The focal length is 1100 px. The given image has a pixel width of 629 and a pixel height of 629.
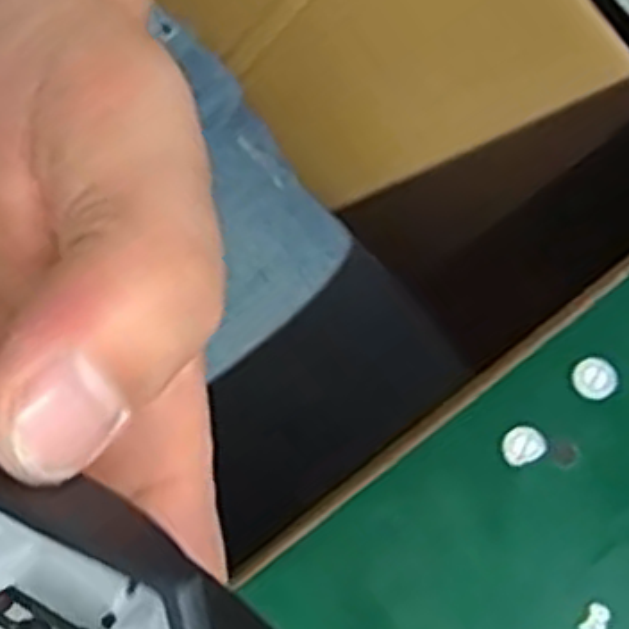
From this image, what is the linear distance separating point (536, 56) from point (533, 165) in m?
0.047

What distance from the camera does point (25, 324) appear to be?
0.456 feet

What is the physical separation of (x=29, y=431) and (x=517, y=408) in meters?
0.175

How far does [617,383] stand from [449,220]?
241mm

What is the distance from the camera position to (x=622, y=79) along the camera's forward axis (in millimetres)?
459

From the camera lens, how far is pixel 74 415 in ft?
0.458

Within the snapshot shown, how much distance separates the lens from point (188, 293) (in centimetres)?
14.6

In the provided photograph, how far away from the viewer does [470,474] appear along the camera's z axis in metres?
0.284

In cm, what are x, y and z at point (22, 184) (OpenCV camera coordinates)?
(-4.5, -2.0, 16.6)

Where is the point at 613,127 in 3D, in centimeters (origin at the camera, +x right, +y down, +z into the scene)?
(12.0, -7.6, 47.0)

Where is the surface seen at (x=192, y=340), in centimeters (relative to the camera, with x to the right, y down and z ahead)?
(-1.7, 0.4, 14.9)

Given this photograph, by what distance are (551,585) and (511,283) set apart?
0.828ft

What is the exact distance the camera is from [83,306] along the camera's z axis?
141 mm

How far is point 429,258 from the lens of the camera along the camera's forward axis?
20.94 inches

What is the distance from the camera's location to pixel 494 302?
1.708 ft

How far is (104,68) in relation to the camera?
16.1 cm
